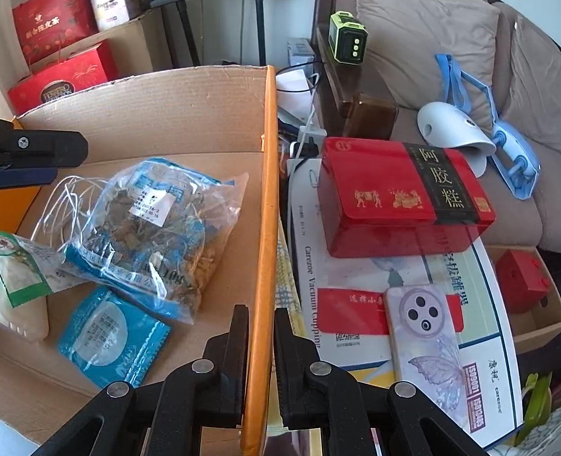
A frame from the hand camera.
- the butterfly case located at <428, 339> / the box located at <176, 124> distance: 31.7 cm.
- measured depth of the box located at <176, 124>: 23.3 cm.
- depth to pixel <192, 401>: 5.8 cm.
